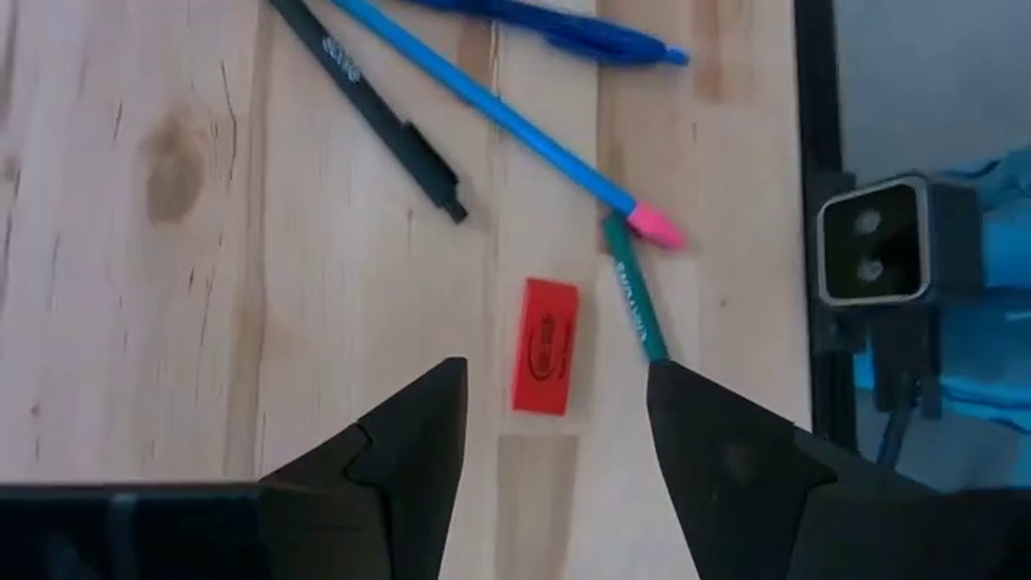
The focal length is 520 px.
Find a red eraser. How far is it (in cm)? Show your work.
Location: (550, 300)
Edges: (538, 411), (553, 283)
Size in the image = √((553 - 538)² + (411 - 283)²) = 129 px
Real size ≈ 4.8 cm
Distance = focal length × real size / size in the image = 520 × 4.8 / 129 = 19.3 cm
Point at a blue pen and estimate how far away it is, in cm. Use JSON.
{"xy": [646, 219], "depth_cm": 20.5}
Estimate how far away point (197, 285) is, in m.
0.18
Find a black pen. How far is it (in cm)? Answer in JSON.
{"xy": [398, 134], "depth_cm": 19.3}
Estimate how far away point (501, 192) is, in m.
0.20
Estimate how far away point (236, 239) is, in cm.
18.4
